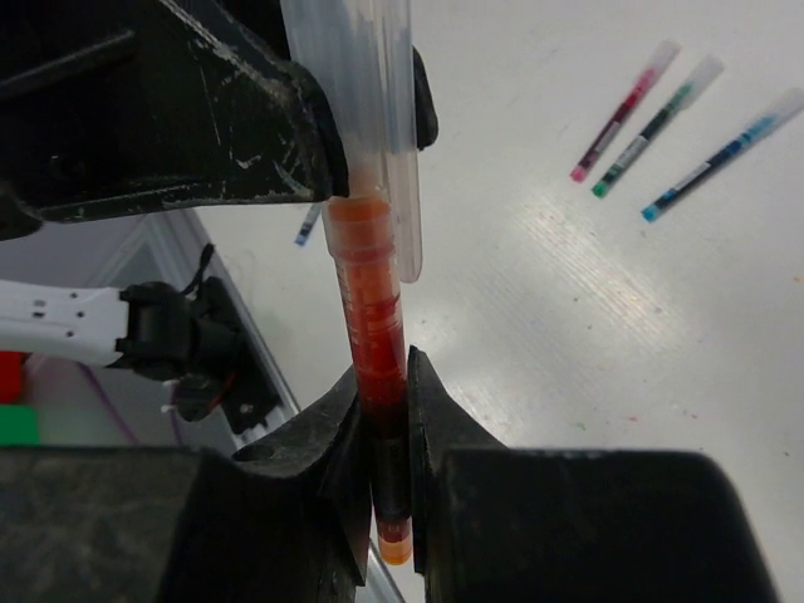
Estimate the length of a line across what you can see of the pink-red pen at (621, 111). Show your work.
Physical span ≈ 14.6 cm
Edges: (572, 179), (673, 43)
Span in the image = √((673 − 572)² + (179 − 43)²) = 169 px
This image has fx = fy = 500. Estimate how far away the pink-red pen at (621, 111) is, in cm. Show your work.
Distance = focal length × physical span ÷ span in the image = 500 × 14.6 ÷ 169 = 43.2 cm
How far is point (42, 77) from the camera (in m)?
0.08
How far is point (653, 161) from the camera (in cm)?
41.0
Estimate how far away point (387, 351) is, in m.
0.09
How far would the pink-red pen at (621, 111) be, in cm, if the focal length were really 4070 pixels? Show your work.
Distance = focal length × physical span ÷ span in the image = 4070 × 14.6 ÷ 169 = 351.6 cm
